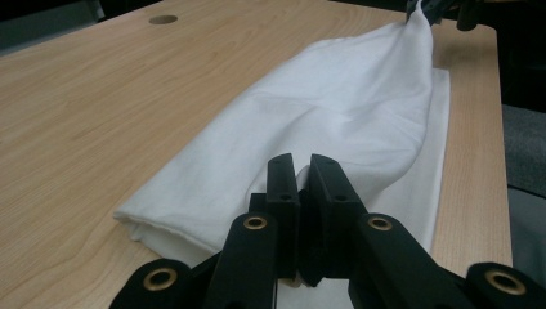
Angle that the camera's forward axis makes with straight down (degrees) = 46
